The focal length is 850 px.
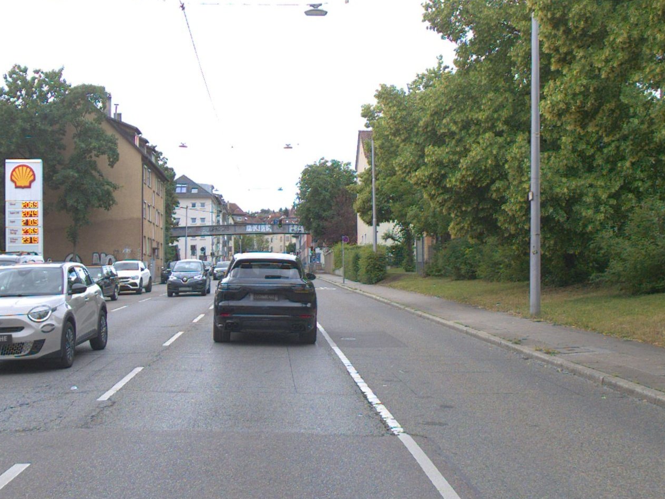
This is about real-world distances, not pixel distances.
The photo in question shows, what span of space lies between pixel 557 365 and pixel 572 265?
49.9 ft

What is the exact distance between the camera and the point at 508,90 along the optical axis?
27486mm

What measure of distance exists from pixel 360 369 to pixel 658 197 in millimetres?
14503

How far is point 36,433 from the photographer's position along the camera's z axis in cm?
766

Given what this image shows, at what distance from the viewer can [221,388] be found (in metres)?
10.3

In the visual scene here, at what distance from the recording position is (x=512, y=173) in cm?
2411

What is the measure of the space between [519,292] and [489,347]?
12476 millimetres

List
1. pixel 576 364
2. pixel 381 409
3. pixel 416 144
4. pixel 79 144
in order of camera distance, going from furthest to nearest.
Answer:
pixel 79 144 > pixel 416 144 > pixel 576 364 > pixel 381 409

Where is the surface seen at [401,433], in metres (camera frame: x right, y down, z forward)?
(0.64, 1.63, 7.92)

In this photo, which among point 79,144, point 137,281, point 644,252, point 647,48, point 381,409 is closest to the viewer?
point 381,409

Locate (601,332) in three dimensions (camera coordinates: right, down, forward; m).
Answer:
(5.14, 1.52, 16.50)

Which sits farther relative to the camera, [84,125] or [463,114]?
[84,125]

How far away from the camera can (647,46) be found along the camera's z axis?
47.2 feet

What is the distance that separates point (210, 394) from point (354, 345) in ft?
20.9

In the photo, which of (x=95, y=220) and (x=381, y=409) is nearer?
(x=381, y=409)

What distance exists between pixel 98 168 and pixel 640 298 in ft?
174

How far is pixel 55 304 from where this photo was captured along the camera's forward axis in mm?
12543

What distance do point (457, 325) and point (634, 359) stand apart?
7527 millimetres

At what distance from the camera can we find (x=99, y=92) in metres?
65.0

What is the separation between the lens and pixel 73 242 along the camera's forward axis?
212ft

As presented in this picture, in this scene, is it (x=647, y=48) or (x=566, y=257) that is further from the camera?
(x=566, y=257)

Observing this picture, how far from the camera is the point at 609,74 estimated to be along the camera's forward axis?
1482cm

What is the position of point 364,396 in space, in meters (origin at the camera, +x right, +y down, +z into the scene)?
(0.37, 1.65, 10.05)
